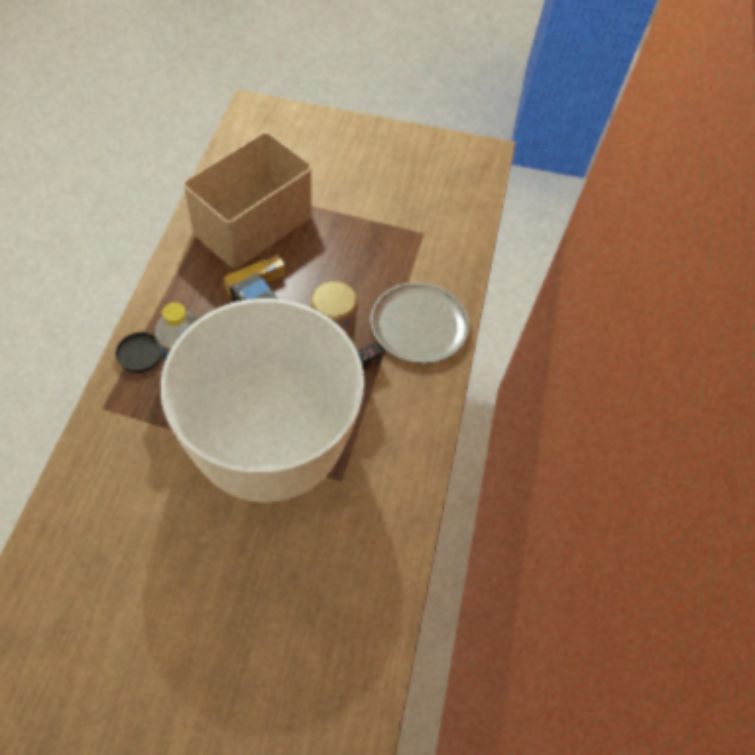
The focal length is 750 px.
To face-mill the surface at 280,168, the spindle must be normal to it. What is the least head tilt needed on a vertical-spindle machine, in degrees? roughly 90 degrees
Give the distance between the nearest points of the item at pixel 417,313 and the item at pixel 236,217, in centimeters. roughly 20 cm
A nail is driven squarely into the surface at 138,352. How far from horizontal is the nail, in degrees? roughly 90 degrees
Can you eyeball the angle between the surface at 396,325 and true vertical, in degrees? roughly 90 degrees
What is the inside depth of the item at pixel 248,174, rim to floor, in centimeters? roughly 11 cm
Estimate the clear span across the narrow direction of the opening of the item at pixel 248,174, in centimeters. roughly 11 cm
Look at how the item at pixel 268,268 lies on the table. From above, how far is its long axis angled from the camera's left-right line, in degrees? roughly 31 degrees
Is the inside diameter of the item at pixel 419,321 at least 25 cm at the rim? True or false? false
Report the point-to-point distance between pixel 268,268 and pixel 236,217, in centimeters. roughly 10 cm
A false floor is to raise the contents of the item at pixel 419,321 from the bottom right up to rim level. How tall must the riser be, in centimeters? roughly 1 cm
